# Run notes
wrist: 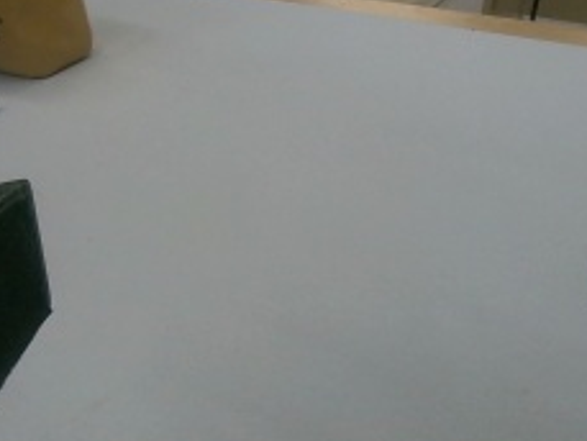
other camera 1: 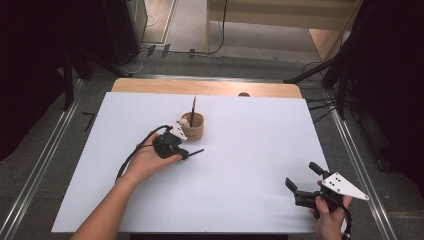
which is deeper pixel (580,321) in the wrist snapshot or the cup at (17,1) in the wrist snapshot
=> the cup at (17,1) in the wrist snapshot
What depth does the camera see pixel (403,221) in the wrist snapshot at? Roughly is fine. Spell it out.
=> nine inches
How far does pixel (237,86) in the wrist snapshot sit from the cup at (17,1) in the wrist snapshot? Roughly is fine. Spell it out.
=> six inches
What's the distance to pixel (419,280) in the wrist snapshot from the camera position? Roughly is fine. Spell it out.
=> eight inches
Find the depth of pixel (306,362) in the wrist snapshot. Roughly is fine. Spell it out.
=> seven inches
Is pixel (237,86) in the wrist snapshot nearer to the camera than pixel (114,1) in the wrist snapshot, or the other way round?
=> pixel (237,86) in the wrist snapshot
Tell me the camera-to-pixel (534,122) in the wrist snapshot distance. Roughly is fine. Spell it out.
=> twelve inches
